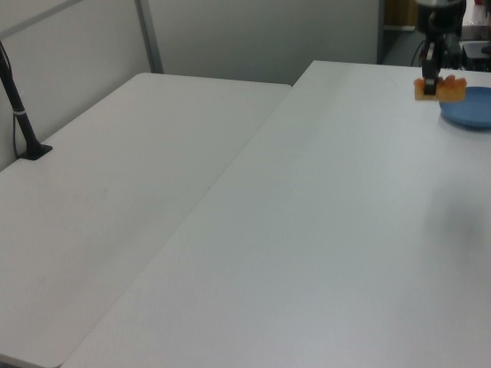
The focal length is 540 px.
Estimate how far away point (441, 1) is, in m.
0.98
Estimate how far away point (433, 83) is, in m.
1.10
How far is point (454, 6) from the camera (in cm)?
102.1
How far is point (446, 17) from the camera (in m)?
1.01
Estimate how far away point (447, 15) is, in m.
1.00
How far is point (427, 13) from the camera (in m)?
1.01
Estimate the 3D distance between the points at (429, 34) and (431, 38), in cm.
0.7
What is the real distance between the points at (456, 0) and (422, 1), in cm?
6.0
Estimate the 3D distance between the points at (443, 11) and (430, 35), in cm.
4.8
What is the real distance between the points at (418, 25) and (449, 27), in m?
0.06
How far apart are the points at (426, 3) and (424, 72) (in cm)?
12.9
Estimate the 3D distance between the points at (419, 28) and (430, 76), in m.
0.10
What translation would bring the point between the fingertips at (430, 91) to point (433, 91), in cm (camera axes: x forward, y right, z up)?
-1.9, 0.0, -0.4
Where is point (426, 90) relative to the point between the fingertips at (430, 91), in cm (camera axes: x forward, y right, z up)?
-1.8, -1.2, -0.2
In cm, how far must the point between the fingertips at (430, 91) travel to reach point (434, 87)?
2.2
